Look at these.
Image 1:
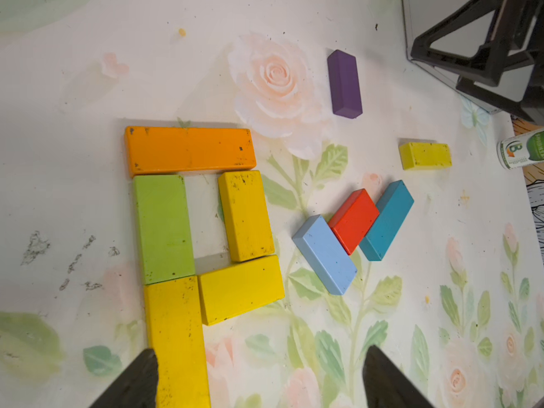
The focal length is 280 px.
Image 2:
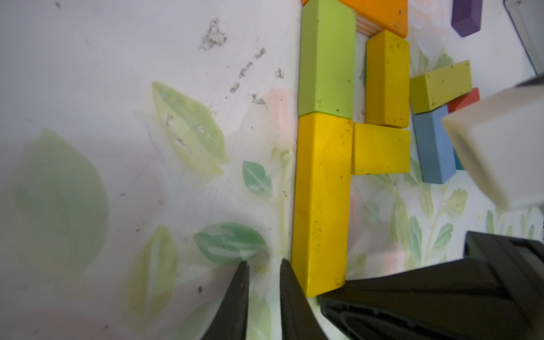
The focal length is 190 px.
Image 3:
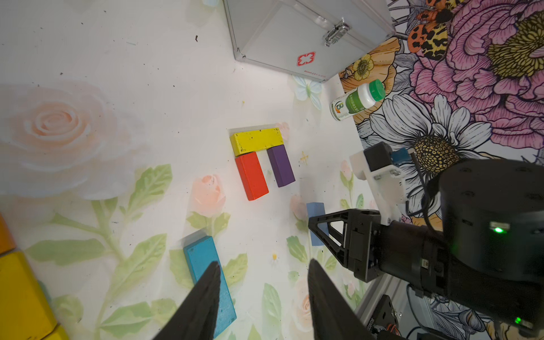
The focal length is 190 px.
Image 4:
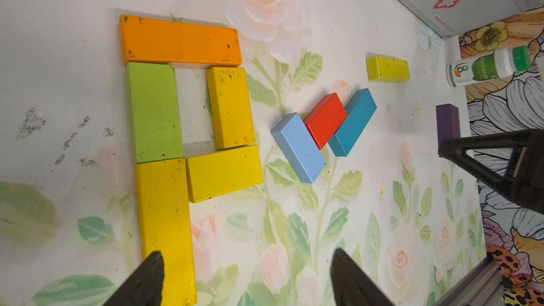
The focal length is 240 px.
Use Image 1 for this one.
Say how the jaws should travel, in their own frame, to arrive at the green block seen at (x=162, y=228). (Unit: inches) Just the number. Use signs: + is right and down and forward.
(-2.4, 0.0, 3.3)

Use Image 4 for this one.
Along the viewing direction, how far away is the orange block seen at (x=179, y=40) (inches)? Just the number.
6.6

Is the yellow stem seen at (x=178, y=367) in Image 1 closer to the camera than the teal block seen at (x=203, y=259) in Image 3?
Yes

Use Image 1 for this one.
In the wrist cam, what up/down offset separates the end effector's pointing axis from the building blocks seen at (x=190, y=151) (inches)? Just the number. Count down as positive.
-1.4

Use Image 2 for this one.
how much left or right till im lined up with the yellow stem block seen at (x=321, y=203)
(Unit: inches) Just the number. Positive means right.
1.2

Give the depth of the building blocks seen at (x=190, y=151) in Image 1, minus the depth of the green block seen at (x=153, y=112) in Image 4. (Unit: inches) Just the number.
1.4

